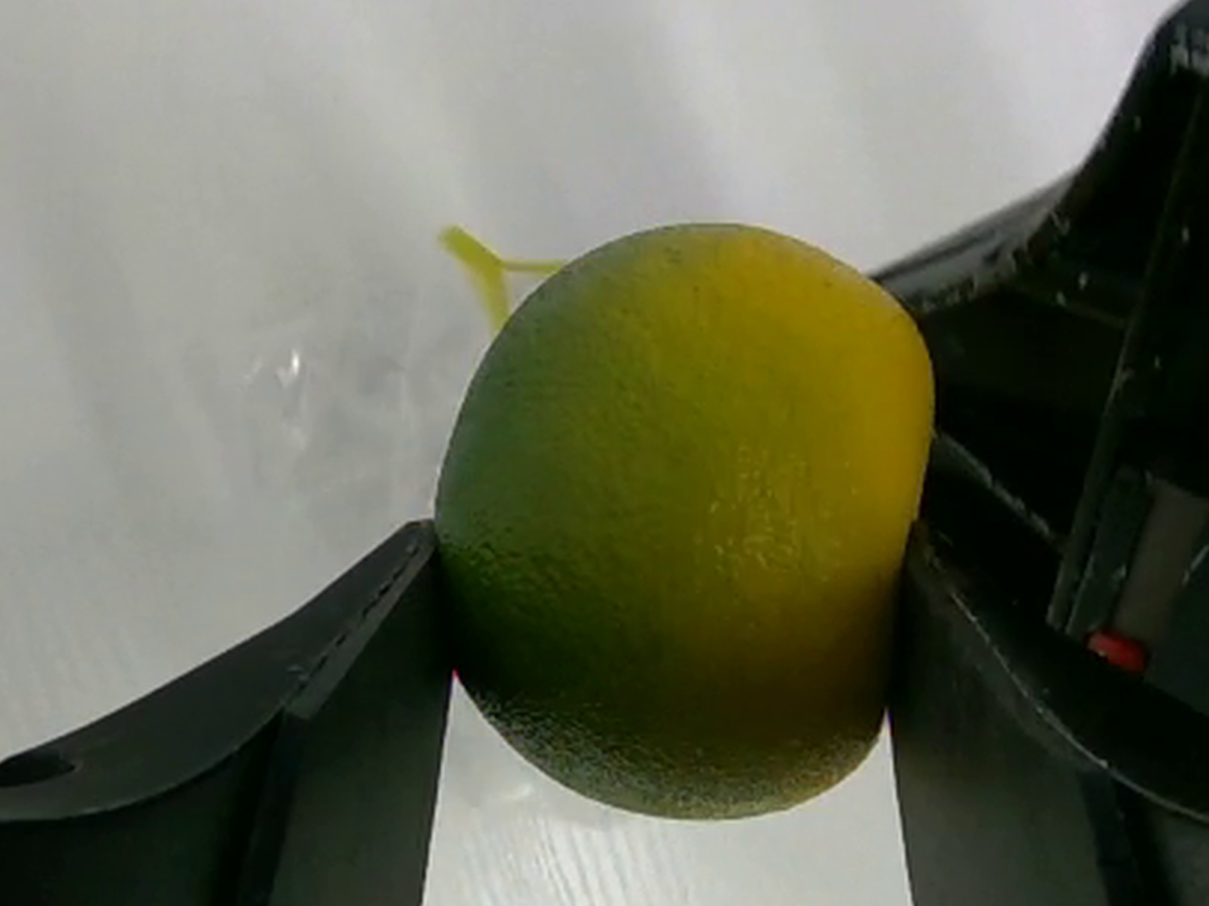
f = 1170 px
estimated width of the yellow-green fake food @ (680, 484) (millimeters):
52
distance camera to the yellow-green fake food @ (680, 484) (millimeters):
119
